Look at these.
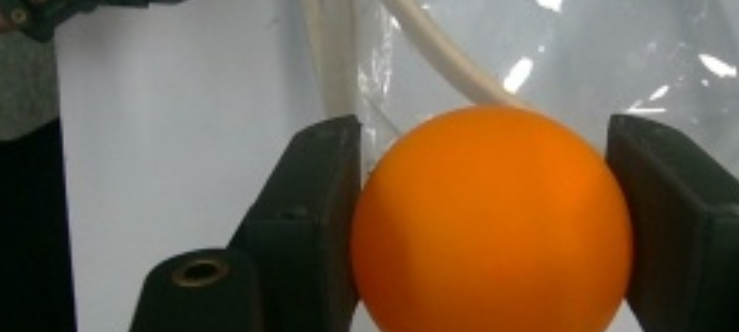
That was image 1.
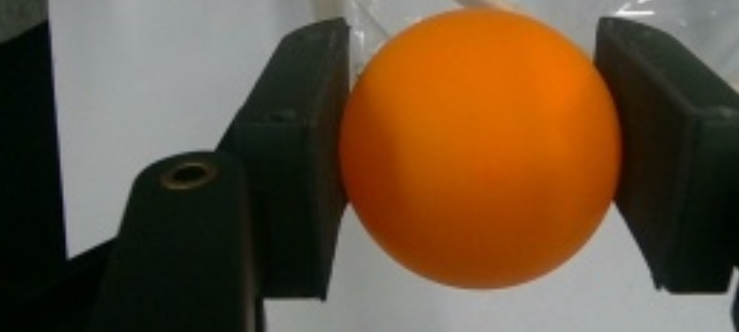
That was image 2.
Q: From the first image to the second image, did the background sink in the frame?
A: no
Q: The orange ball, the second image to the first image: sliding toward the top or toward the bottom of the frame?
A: toward the bottom
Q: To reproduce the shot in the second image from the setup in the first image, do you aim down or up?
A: down
